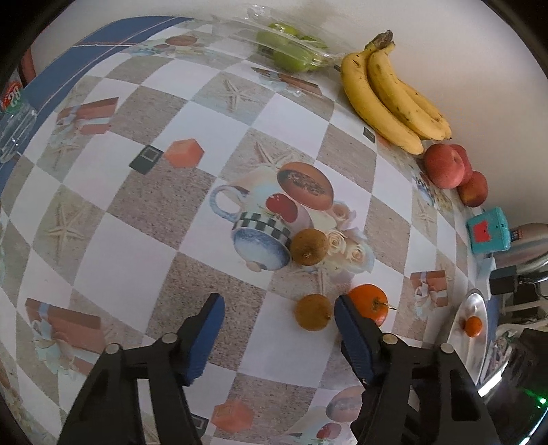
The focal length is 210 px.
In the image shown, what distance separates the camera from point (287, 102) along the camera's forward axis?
186 millimetres

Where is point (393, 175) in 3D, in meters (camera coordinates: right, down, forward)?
(0.137, -0.078, 0.214)

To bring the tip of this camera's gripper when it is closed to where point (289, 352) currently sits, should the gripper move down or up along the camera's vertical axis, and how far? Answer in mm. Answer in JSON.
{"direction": "down", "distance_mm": 44}

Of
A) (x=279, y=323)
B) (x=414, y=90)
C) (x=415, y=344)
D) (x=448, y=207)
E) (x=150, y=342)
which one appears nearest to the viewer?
(x=150, y=342)

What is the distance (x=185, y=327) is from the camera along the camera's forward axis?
8.0cm

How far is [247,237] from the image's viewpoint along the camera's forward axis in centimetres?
14.5

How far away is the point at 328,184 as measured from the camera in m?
0.178

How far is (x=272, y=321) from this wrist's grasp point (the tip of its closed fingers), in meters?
0.022

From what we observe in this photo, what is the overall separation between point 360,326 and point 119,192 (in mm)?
174

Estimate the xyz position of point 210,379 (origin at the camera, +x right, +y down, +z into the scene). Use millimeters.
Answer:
(-45, 92, 113)

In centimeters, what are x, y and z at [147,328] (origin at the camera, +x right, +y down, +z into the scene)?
(-8.3, 5.6, 10.8)

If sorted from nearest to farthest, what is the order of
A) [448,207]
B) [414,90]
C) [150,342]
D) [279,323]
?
[150,342]
[279,323]
[414,90]
[448,207]

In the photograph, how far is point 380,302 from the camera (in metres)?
0.132

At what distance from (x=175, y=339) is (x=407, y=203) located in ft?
0.830

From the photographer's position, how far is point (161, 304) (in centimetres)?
11.5

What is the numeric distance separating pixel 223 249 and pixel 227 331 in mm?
55

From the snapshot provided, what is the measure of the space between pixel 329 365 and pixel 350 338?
7.4 cm

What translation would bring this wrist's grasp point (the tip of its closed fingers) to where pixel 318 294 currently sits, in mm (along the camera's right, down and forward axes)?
(28, 1, 5)

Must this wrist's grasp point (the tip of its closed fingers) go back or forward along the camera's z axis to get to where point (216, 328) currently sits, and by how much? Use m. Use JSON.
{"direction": "back", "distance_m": 0.035}

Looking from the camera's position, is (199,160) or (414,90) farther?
(414,90)

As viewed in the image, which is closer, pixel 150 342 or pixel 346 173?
pixel 150 342

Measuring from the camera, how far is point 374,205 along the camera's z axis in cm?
19.1

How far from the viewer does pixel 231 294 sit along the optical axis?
0.132m

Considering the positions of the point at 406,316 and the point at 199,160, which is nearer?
the point at 199,160

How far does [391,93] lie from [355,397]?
1.095ft

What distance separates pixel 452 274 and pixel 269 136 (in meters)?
0.305

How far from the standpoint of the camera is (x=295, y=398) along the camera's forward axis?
0.127 meters
